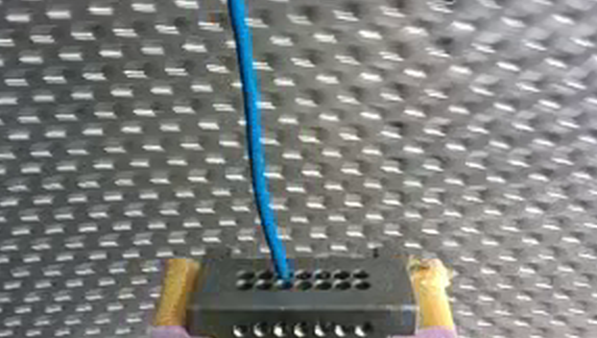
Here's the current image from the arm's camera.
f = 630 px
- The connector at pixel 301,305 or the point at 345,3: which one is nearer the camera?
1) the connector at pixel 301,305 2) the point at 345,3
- 1
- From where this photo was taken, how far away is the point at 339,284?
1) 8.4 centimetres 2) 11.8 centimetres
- 2
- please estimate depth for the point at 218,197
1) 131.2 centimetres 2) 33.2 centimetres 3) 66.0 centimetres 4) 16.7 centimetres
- 2
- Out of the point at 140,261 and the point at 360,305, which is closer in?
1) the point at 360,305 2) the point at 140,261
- 1
